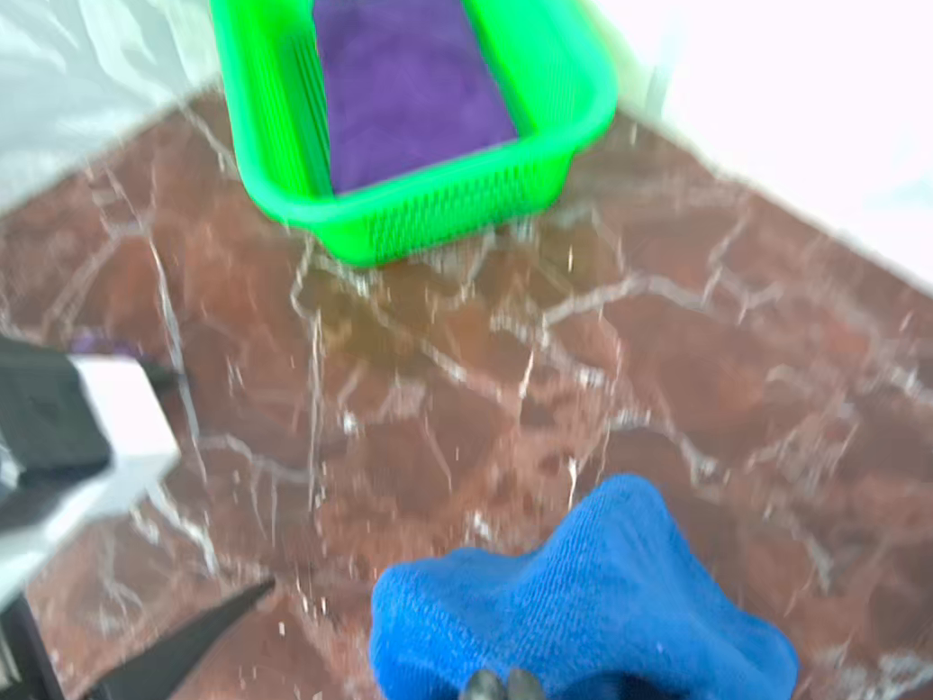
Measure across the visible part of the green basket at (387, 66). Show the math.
Real span ~ 27.1 cm
Opposite edges: (231, 117), (578, 5)
Span in the image = sqrt((578 - 231)**2 + (117 - 5)**2) = 365 px
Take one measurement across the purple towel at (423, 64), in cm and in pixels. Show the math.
Real span ~ 14.1 cm
Opposite edges: (325, 96), (479, 47)
Span in the image = sqrt((479 - 325)**2 + (96 - 47)**2) = 162 px
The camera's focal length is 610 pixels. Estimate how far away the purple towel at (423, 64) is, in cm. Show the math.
Distance = focal length * real span / span in the image = 610 * 14.1 / 162 = 53.1 cm
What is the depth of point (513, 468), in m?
0.398
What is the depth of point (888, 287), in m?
0.451
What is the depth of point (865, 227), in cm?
48.2
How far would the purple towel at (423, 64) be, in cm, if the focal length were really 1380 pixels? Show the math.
Distance = focal length * real span / span in the image = 1380 * 14.1 / 162 = 120.1 cm
